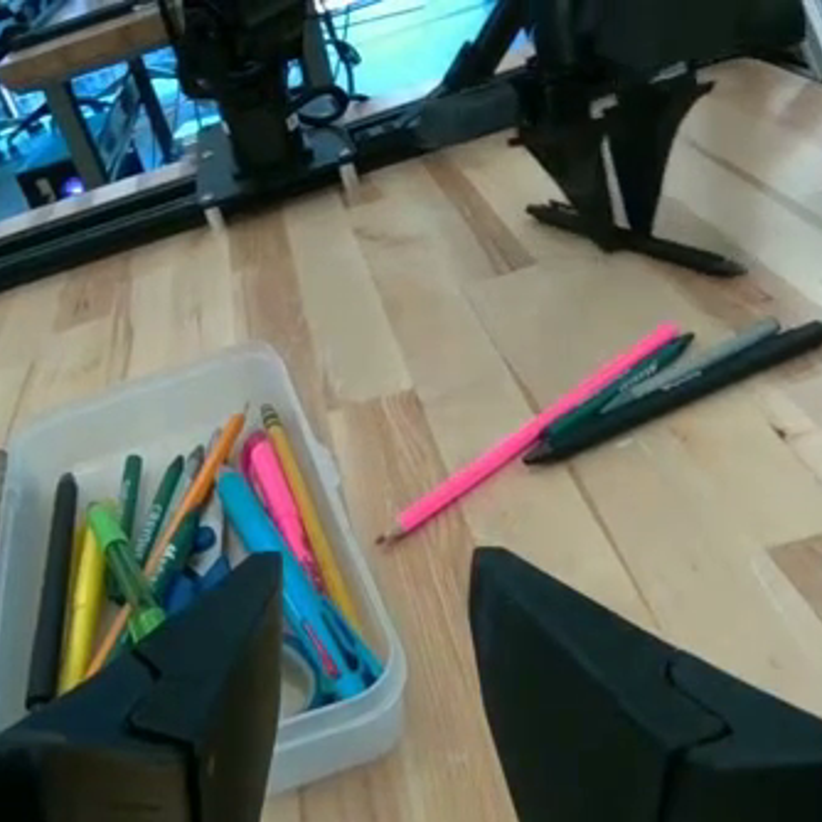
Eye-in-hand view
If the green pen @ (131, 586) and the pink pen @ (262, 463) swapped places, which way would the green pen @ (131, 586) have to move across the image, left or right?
right
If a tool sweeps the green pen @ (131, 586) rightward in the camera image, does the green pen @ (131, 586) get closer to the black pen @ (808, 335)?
yes
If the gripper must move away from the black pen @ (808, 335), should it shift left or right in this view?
left
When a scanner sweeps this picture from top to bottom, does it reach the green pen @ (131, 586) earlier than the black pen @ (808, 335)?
no
